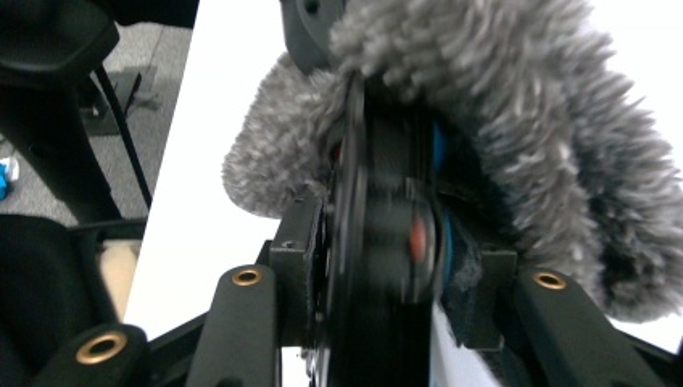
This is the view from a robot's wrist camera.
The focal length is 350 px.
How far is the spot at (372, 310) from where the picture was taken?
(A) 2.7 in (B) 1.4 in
(A) 2.7 in
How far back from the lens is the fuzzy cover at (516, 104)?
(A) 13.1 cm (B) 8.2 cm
(B) 8.2 cm
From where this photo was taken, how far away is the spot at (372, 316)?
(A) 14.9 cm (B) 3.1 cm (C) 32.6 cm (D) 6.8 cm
(D) 6.8 cm
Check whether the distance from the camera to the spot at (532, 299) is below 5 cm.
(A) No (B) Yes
(A) No
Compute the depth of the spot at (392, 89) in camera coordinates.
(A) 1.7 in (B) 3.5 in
(B) 3.5 in
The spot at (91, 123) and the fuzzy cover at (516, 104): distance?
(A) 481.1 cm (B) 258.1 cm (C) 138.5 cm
(C) 138.5 cm
